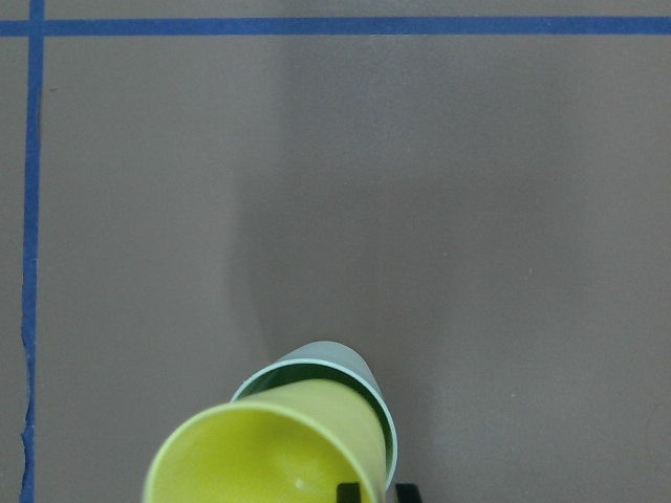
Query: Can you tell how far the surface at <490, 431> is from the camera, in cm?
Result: about 28.7 centimeters
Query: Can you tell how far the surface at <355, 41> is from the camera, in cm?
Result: about 28.6 centimeters
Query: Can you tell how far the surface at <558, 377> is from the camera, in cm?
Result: about 28.3 centimeters
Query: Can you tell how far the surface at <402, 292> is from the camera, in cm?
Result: about 28.8 centimeters
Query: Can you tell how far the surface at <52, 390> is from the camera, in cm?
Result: about 30.7 centimeters
